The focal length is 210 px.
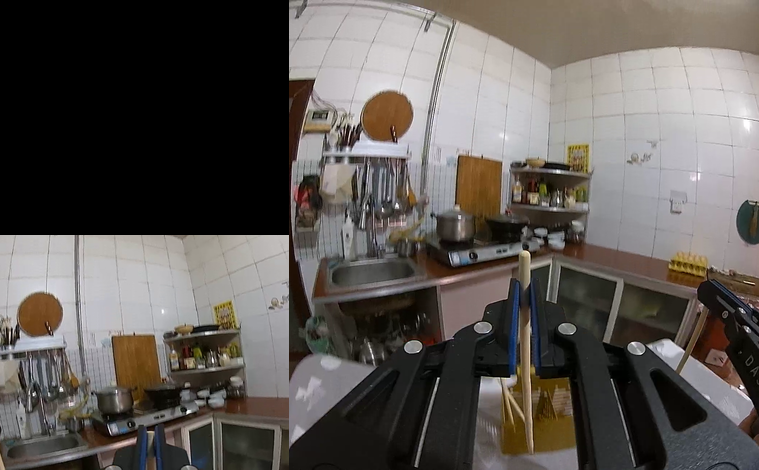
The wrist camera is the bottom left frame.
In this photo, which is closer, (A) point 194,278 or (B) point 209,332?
(B) point 209,332

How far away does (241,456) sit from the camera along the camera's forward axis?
4.242 ft

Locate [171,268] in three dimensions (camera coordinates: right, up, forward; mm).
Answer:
(299, 968, 2275)

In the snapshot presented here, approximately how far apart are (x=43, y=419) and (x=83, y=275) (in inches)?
48.37

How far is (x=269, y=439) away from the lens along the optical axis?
1.079m

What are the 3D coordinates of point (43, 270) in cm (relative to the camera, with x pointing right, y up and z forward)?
(-84.4, 71.3, 154.5)

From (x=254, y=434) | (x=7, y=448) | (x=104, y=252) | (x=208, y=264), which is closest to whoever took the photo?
(x=7, y=448)

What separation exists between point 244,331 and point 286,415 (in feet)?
3.273

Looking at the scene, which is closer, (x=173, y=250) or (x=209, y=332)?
(x=209, y=332)

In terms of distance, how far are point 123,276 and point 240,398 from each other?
158.9 cm

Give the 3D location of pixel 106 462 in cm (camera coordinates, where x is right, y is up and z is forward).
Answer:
(-21.4, -60.4, 104.9)

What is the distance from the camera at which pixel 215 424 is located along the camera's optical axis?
1456 millimetres

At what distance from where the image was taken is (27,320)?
1.424m

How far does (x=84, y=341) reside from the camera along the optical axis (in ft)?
5.430

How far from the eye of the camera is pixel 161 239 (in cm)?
227.7

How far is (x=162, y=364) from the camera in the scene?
6.595 feet

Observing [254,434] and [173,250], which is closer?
[254,434]

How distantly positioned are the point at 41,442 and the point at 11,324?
0.880m

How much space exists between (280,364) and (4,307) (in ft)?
7.511

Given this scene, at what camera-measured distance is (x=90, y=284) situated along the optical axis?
1.749 m

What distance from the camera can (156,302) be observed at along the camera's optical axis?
209.6cm

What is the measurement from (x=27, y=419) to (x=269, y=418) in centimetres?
163.2

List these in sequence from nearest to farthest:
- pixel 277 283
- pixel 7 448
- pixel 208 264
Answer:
pixel 7 448, pixel 277 283, pixel 208 264
